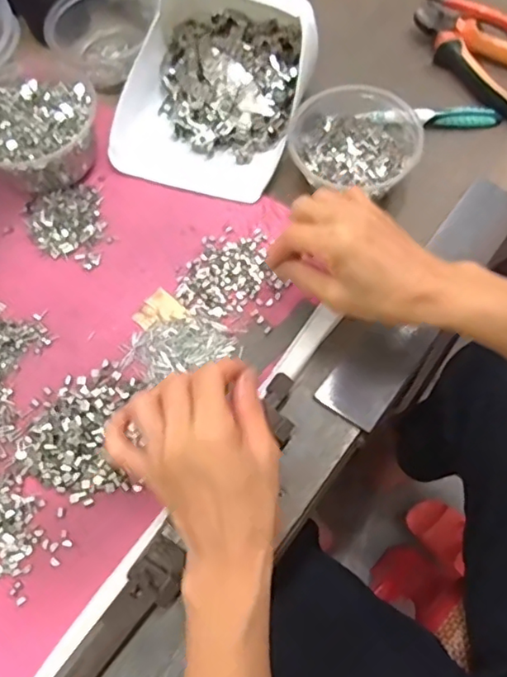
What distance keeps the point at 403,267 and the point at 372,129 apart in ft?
0.65

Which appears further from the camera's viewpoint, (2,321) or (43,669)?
(2,321)

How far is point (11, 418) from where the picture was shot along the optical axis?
1.407ft

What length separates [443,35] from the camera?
55.2cm

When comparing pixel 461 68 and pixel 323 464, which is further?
pixel 461 68

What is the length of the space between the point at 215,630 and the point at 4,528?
17.5cm

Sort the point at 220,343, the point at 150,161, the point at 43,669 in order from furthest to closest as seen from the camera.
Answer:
the point at 150,161 → the point at 220,343 → the point at 43,669

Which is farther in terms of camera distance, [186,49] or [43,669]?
[186,49]

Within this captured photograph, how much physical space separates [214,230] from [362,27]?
0.30 metres

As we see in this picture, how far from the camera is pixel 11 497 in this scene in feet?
1.32

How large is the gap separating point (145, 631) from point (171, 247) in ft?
0.96

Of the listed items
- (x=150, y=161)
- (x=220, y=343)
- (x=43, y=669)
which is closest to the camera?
(x=43, y=669)

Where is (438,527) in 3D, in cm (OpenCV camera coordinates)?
(33.3, 34.2, 102.7)

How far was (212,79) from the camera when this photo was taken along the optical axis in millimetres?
513

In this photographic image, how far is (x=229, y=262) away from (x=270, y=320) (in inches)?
2.46

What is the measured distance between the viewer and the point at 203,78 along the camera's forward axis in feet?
1.69

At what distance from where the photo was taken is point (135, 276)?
0.48 meters

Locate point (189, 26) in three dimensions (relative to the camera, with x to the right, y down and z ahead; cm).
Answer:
(-5.9, -28.9, 54.5)

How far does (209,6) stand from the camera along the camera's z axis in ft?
1.76

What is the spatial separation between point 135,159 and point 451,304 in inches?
12.23

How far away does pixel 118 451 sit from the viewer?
356mm

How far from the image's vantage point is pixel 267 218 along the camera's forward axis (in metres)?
0.49

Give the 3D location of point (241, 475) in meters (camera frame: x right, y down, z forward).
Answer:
(-0.007, 0.079, 0.329)
